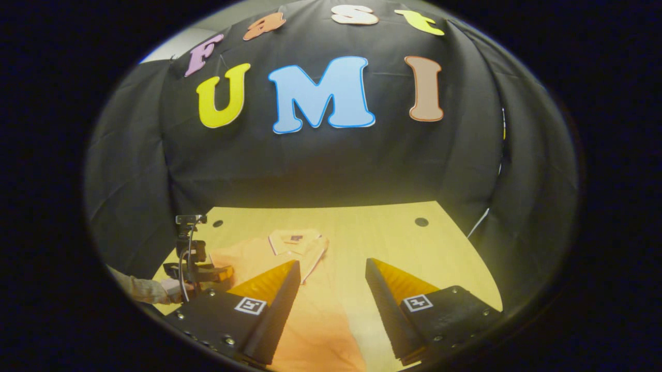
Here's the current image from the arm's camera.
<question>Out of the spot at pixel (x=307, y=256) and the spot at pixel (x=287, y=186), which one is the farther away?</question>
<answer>spot at pixel (x=287, y=186)</answer>
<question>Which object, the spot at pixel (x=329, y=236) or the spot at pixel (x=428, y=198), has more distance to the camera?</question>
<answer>spot at pixel (x=428, y=198)</answer>
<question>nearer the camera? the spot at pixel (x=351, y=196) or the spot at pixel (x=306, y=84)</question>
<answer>spot at pixel (x=306, y=84)</answer>
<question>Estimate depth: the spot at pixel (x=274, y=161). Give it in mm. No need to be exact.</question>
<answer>619</answer>
